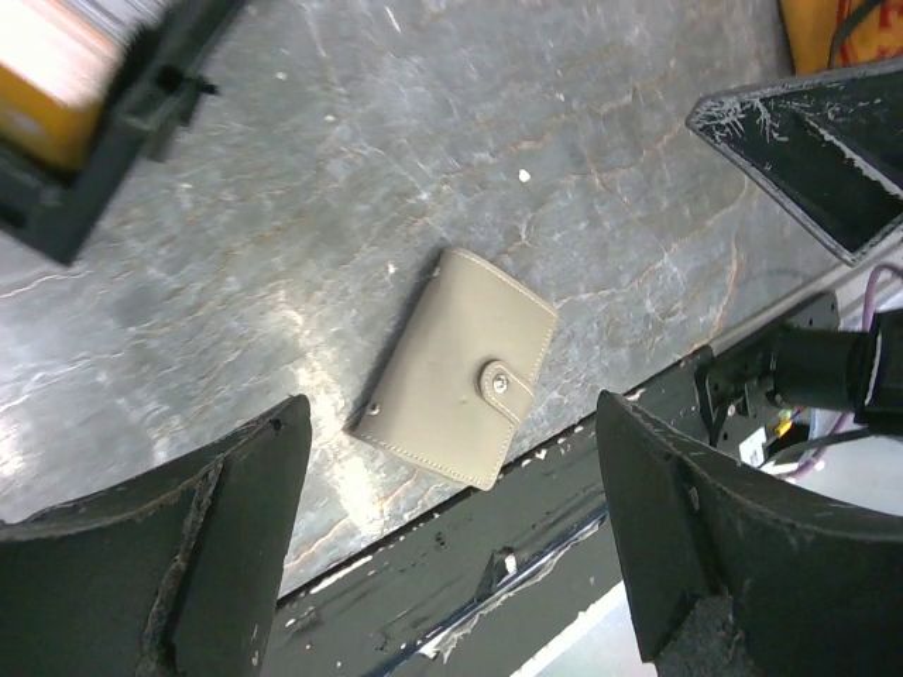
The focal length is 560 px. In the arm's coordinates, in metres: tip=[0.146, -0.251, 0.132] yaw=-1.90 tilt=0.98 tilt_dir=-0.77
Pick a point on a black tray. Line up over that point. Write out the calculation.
Black tray: at (51, 210)
Spot straight below the gripper: (311, 381)
Gap right in the image ~ -0.092 m
Gap up in the image ~ 0.057 m
Image right, in the arm's axes = (cos(yaw), sin(yaw)) = (cos(-1.90), sin(-1.90)) = (-0.323, -0.946)
Image up, in the arm's axes = (-sin(yaw), cos(yaw)) = (0.946, -0.323)
Move = gap right * image right + gap up * image up = -0.092 * (-0.323, -0.946) + 0.057 * (0.946, -0.323) = (0.084, 0.069) m
Target = tip + move = (0.146, -0.251) + (0.084, 0.069) = (0.230, -0.182) m
Length of the move = sqrt(0.084**2 + 0.069**2) = 0.109 m
Lined up before the move (within 0.02 m)? 0.109 >= 0.02, so no
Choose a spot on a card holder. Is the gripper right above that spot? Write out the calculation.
Card holder: at (453, 395)
Spot straight below the gripper: (311, 381)
Gap right in the image ~ 0.068 m
Gap up in the image ~ -0.010 m
Image right, in the arm's axes = (cos(yaw), sin(yaw)) = (cos(-1.90), sin(-1.90)) = (-0.323, -0.946)
Image up, in the arm's axes = (-sin(yaw), cos(yaw)) = (0.946, -0.323)
Move = gap right * image right + gap up * image up = 0.068 * (-0.323, -0.946) + (-0.010) * (0.946, -0.323) = (-0.031, -0.061) m
Target = tip + move = (0.146, -0.251) + (-0.031, -0.061) = (0.115, -0.312) m
Length of the move = sqrt((-0.031)**2 + (-0.061)**2) = 0.068 m
Lined up (within 0.02 m)? 0.068 >= 0.02, so no
